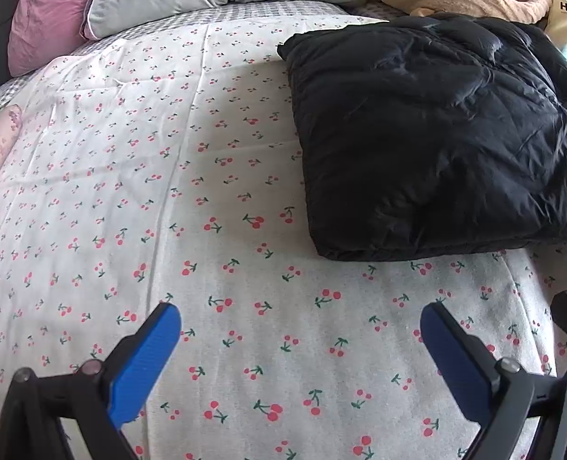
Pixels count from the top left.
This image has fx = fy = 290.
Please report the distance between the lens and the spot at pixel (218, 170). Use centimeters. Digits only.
25.1
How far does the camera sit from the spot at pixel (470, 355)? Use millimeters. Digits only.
68
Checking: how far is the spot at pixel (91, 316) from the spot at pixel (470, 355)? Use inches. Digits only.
9.3
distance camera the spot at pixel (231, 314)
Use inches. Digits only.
7.2
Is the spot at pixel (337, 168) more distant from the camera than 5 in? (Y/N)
Y.
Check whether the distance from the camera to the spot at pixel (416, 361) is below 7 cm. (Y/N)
N.
